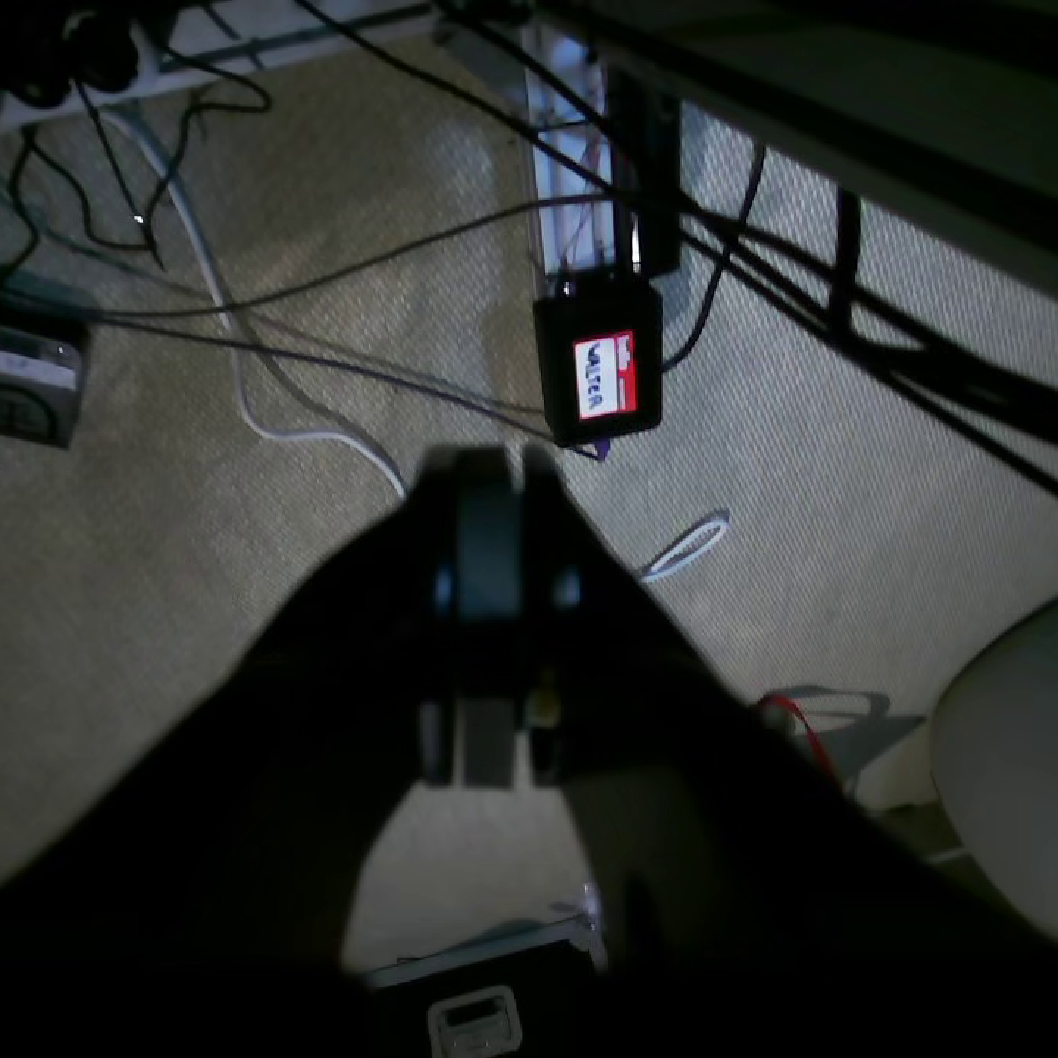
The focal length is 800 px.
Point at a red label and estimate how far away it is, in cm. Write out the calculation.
Pixel: (600, 366)
Edges: (603, 335), (608, 417)
Span in pixels = √((608 − 603)² + (417 − 335)²) = 82 px
Physical span ≈ 6.9 cm
Depth = focal length × physical span / span in pixels = 800 × 6.9 / 82 = 67.3 cm
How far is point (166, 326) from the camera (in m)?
0.61
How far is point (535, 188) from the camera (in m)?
0.60
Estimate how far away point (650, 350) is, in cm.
64.8
